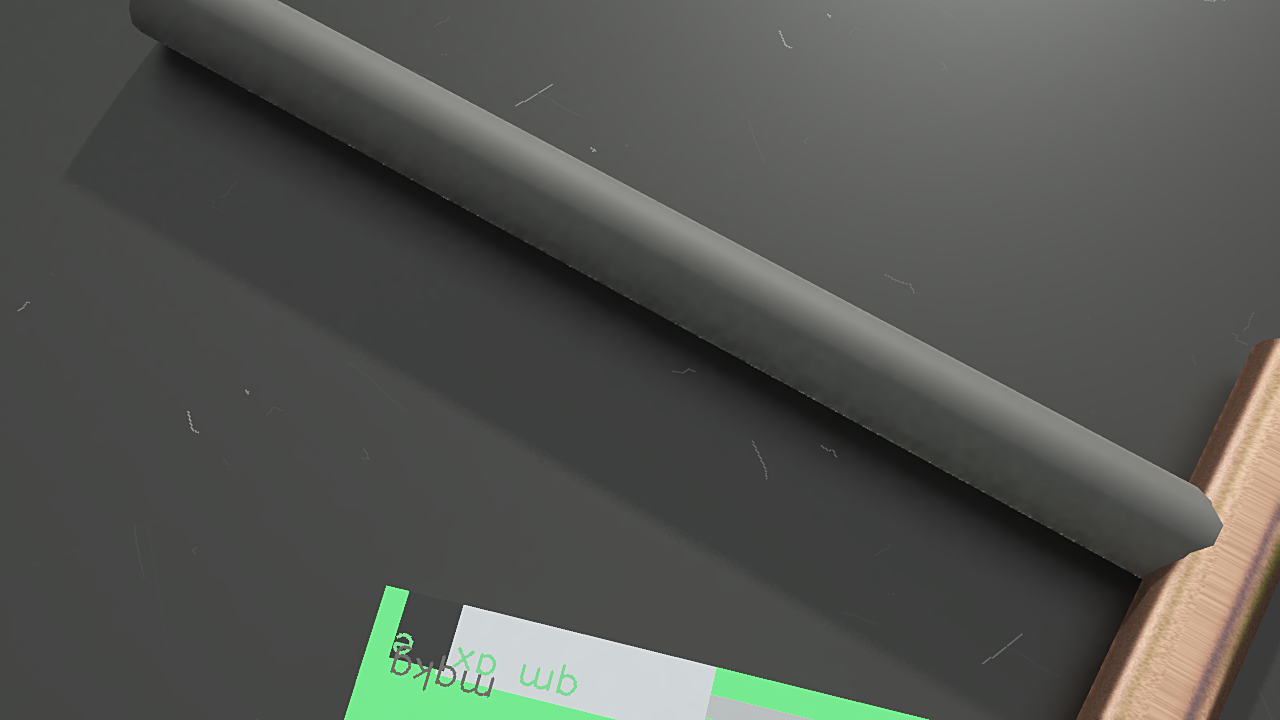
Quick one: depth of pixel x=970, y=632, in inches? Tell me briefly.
13.6 in or so.
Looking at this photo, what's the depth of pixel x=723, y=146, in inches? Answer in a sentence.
It's roughly 15.6 in from the lens.
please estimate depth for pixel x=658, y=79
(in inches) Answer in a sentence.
It's about 15.9 in away.
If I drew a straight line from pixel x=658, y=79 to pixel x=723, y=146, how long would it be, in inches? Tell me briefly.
1.1 in
